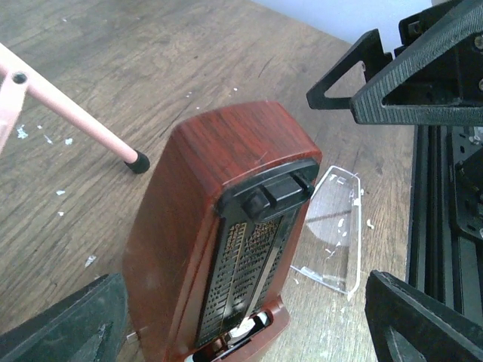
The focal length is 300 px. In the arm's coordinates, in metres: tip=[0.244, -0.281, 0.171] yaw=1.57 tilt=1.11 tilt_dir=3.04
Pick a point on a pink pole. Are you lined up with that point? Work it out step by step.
Pink pole: at (41, 90)
Spot straight below the gripper: (220, 333)
Offset right in the picture ≈ -0.113 m
Offset up in the picture ≈ 0.113 m
Picture right, in the arm's axes = (cos(yaw), sin(yaw)) = (cos(1.57), sin(1.57)) = (0.001, 1.000)
Picture up, in the arm's axes = (-sin(yaw), cos(yaw)) = (-1.000, 0.001)
Move = offset right · picture right + offset up · picture up = -0.113 · (0.001, 1.000) + 0.113 · (-1.000, 0.001) = (-0.113, -0.113) m
New position = tip + move = (0.244, -0.281) + (-0.113, -0.113) = (0.131, -0.394) m
Length of the move = √((-0.113)² + (-0.113)²) = 0.160 m
Lined up (within 0.02 m)? 0.160 ≥ 0.02, so no
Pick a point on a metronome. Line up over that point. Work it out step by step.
Metronome: at (210, 248)
Spot straight below the gripper: (220, 333)
Offset right in the picture ≈ -0.014 m
Offset up in the picture ≈ 0.007 m
Picture right, in the arm's axes = (cos(yaw), sin(yaw)) = (cos(1.57), sin(1.57)) = (0.001, 1.000)
Picture up, in the arm's axes = (-sin(yaw), cos(yaw)) = (-1.000, 0.001)
Move = offset right · picture right + offset up · picture up = -0.014 · (0.001, 1.000) + 0.007 · (-1.000, 0.001) = (-0.007, -0.014) m
New position = tip + move = (0.244, -0.281) + (-0.007, -0.014) = (0.237, -0.295) m
Length of the move = √((-0.007)² + (-0.014)²) = 0.016 m
Lined up before the move (within 0.02 m)? 0.016 < 0.02, so yes
